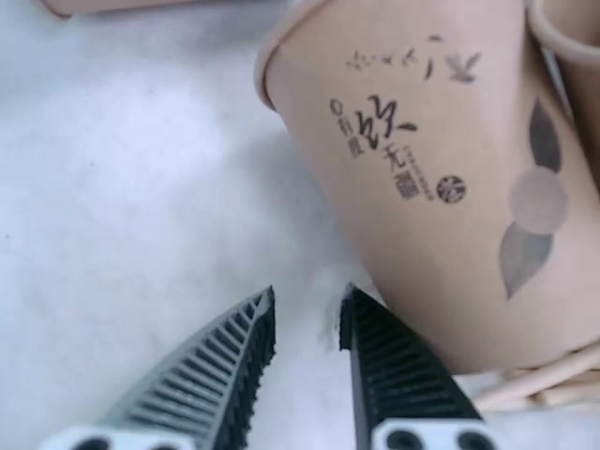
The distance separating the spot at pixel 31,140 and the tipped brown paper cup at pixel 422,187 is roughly 126 millimeters.
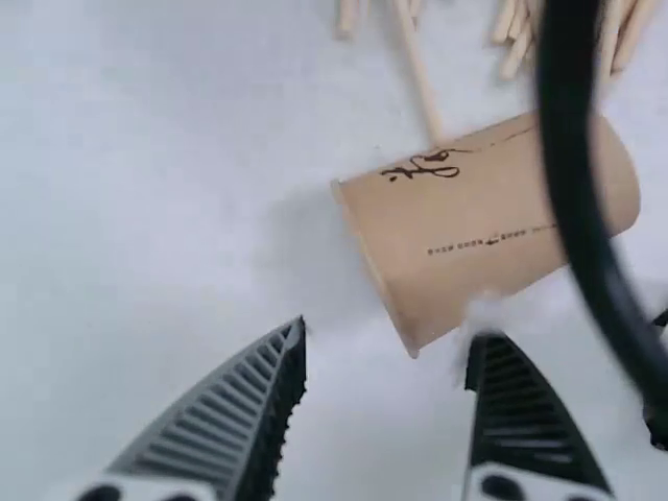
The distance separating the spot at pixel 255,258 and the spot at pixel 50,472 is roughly 180 millimeters.
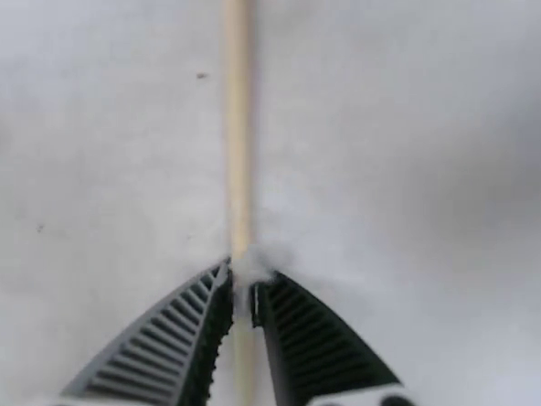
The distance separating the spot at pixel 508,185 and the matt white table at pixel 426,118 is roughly 34 millimeters.
